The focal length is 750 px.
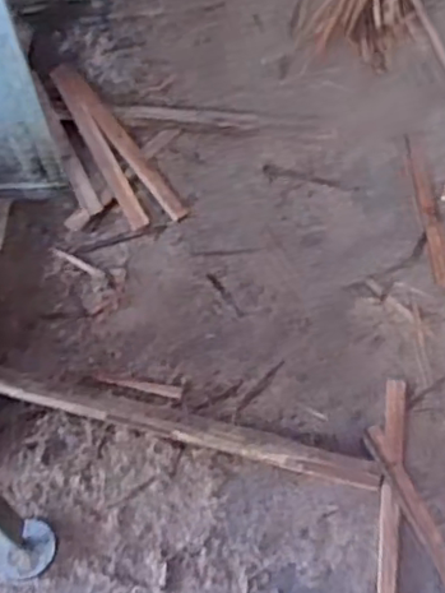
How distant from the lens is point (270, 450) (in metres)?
1.518

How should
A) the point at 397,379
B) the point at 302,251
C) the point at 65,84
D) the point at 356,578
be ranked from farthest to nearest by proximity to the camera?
the point at 65,84
the point at 302,251
the point at 397,379
the point at 356,578

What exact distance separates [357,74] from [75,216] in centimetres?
88.4

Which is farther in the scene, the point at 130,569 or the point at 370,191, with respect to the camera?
the point at 370,191

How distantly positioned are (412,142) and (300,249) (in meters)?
0.470

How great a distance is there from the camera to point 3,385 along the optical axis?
163.9cm

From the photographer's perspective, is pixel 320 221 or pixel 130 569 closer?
pixel 130 569

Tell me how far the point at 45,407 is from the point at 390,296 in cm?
81.5

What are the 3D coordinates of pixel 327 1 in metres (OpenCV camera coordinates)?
(0.305, -0.858, 2.209)

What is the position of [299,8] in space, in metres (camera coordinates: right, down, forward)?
(0.235, -0.881, 2.324)

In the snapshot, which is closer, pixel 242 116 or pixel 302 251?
pixel 302 251

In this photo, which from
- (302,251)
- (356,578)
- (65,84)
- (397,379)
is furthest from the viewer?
(65,84)

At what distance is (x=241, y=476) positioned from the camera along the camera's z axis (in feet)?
4.988

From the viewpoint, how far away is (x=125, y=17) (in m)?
2.301

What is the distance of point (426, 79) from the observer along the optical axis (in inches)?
83.72

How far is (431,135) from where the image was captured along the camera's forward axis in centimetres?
201.8

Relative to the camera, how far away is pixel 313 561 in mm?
1427

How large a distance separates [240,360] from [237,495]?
31.5 cm

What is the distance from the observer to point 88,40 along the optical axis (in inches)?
89.04

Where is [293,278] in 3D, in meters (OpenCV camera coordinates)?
(0.170, -0.042, 1.786)

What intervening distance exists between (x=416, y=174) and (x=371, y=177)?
0.117 metres

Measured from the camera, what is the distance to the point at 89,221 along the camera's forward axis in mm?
1895

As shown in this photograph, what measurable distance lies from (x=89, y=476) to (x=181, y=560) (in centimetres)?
25.8
